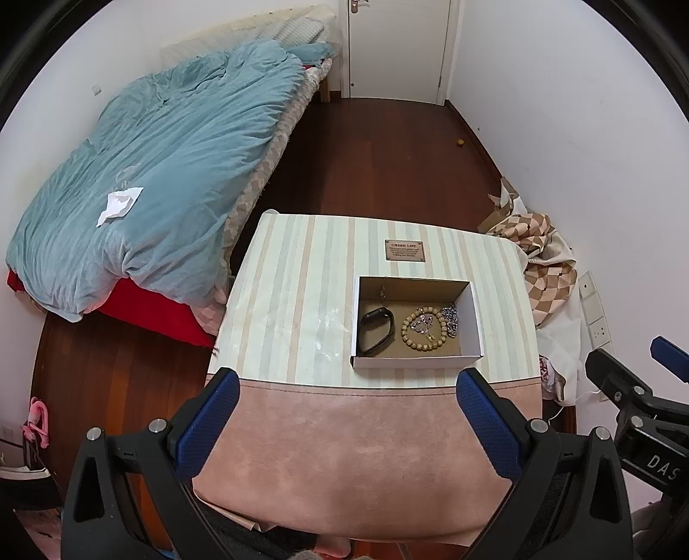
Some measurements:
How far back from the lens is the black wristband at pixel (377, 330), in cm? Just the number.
41.3
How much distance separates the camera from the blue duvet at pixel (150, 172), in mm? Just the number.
401
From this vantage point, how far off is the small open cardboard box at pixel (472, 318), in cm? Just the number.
35.6
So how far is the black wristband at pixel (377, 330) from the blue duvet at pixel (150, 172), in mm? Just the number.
557
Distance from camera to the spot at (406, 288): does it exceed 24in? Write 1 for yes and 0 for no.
0
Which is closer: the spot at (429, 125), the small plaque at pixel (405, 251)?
small plaque at pixel (405, 251)
